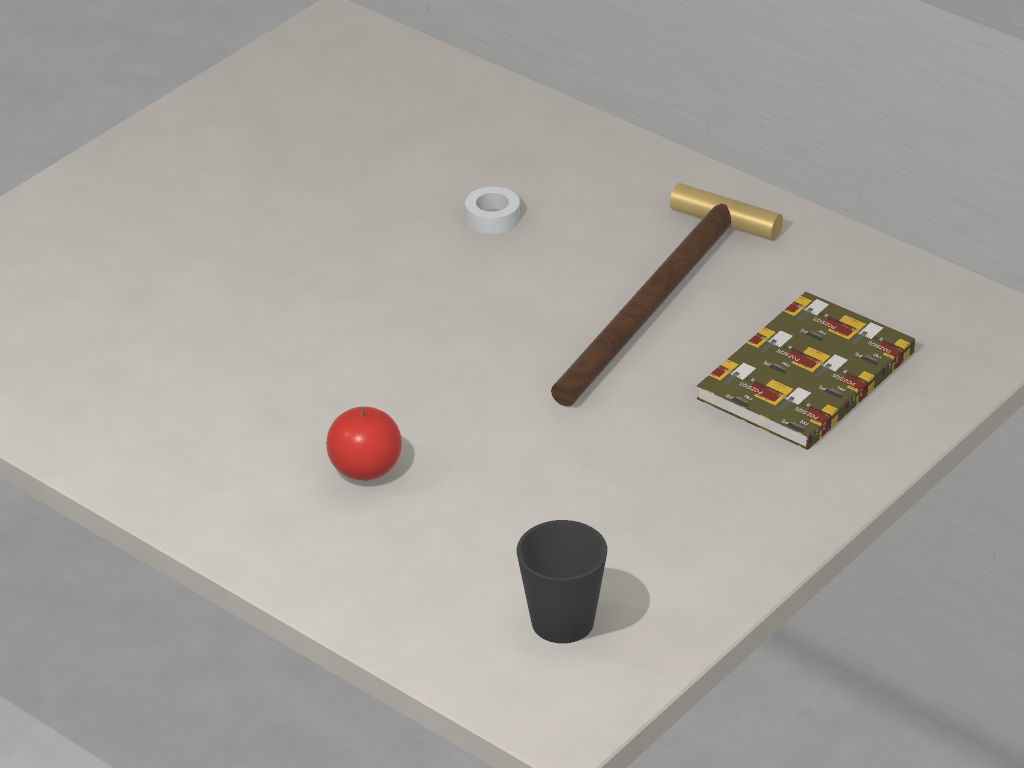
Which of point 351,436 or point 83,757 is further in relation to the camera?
point 83,757

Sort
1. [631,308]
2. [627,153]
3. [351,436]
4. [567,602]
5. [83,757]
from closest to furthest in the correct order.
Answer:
1. [567,602]
2. [351,436]
3. [631,308]
4. [627,153]
5. [83,757]

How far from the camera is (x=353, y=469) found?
268.5cm

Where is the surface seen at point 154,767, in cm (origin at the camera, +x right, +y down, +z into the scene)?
(-39.9, 42.8, 344.6)

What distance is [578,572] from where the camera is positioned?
2.566 m

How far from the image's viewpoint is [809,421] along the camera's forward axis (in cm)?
274.4

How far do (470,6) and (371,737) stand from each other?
82.5 centimetres

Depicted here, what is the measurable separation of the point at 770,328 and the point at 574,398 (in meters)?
0.206

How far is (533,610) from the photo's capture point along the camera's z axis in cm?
253.6

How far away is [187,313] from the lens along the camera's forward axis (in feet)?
9.552

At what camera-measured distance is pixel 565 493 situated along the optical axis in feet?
8.850

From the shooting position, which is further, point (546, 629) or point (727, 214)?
point (727, 214)

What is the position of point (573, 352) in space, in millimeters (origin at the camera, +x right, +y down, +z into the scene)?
(57, -29, 2854)

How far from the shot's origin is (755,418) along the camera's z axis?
2.763 meters

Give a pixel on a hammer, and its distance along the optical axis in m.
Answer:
[666, 279], 2.900 m

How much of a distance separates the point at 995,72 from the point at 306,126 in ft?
2.314

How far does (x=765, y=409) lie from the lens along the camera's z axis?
108.59 inches

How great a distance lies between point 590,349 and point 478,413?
121mm

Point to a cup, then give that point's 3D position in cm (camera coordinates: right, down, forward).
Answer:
[562,578], at (4.1, 15.7, 249.2)
